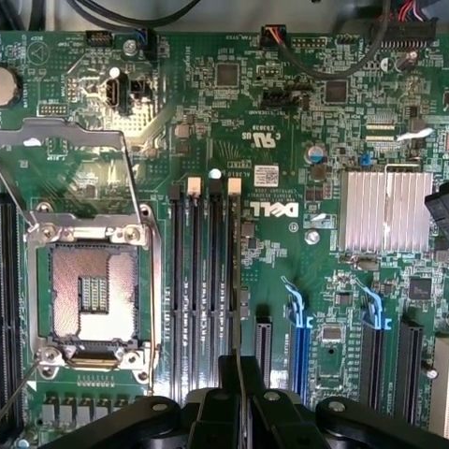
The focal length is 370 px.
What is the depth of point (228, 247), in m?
0.203
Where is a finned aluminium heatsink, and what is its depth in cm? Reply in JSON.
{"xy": [383, 210], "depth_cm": 19.1}
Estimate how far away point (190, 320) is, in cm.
20.8
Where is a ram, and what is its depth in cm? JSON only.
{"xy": [237, 339], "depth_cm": 20.8}
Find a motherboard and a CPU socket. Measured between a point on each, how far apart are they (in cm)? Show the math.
Motherboard: pixel (285, 282), depth ≈ 20.7 cm
CPU socket: pixel (94, 296), depth ≈ 20.9 cm
Difference across the image ≈ 10.9 cm
Depth difference = 20.9 − 20.7 = 0.2 cm
Straight-line distance = √(difference across the image² + depth difference²) = √(10.9² + 0.2²) = 10.9 cm
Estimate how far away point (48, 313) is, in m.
0.211
